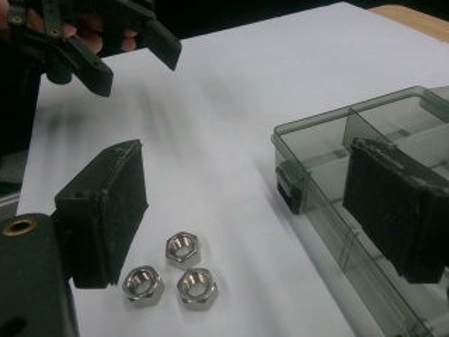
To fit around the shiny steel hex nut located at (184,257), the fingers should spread 0.021 metres.
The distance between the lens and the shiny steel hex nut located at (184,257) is 0.189 metres.
